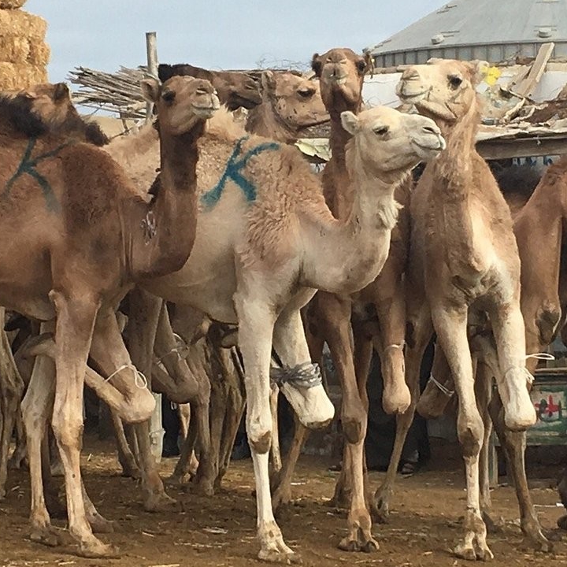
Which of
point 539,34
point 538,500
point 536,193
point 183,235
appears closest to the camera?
point 183,235

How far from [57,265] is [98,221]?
13.8 inches

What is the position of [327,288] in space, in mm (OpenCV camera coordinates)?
(254, 29, 9010)

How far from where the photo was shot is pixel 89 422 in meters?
16.9

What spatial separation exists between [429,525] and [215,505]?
154cm

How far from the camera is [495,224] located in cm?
979

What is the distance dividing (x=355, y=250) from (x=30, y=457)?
8.00 ft

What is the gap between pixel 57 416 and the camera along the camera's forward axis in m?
9.09

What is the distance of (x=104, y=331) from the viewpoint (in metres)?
9.76

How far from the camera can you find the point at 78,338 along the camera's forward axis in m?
9.11

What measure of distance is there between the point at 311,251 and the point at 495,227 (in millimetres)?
1362

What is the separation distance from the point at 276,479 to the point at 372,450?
2815mm

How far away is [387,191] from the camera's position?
867cm

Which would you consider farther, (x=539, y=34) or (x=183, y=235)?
(x=539, y=34)

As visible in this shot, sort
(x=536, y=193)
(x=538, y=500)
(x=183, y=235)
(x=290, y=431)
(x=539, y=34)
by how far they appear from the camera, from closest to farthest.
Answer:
(x=183, y=235)
(x=536, y=193)
(x=538, y=500)
(x=290, y=431)
(x=539, y=34)

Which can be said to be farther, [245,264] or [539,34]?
[539,34]

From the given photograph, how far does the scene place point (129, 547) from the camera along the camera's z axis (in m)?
9.23

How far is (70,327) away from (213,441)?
3.46 metres

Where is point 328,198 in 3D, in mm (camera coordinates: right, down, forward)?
(285, -533, 9931)

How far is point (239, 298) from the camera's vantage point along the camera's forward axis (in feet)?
30.3

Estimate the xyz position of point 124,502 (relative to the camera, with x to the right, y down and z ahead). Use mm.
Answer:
(-1121, 1547, 11238)

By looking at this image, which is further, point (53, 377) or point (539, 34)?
point (539, 34)

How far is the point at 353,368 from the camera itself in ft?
33.3
